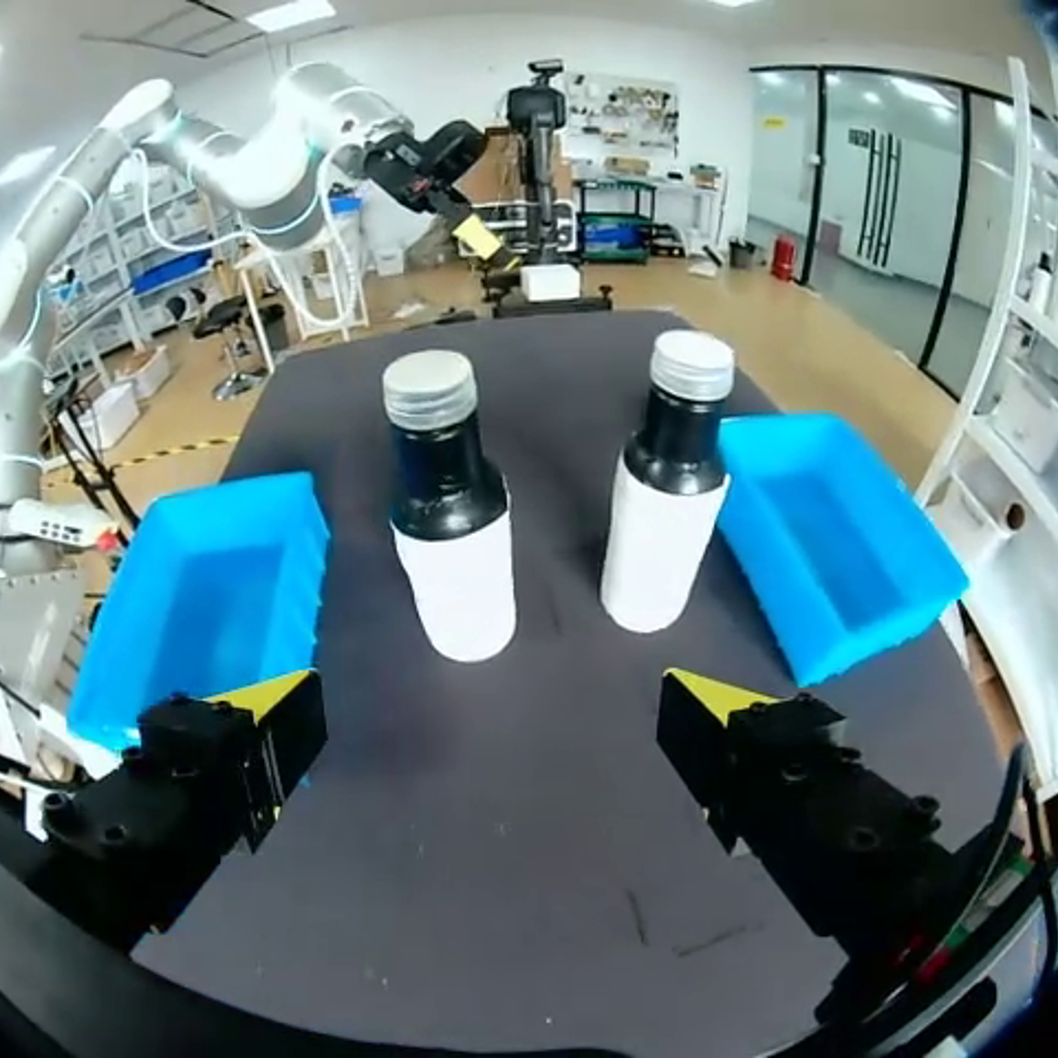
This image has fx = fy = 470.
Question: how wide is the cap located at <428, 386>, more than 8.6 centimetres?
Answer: no

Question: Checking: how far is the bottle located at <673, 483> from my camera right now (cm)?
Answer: 22.7 centimetres

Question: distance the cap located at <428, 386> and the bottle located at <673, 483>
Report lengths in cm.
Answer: 12.9 centimetres

